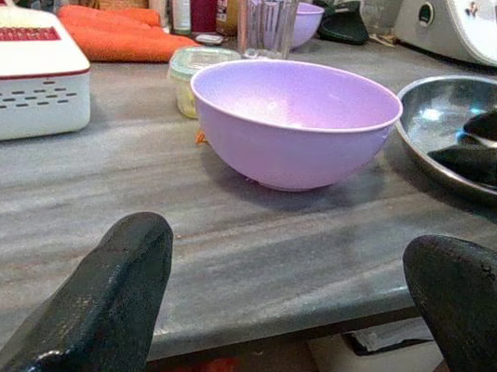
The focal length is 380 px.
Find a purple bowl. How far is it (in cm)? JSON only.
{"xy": [271, 100], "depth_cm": 31.6}
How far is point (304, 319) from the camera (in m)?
0.18
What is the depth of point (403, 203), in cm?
25.6
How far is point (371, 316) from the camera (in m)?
0.20
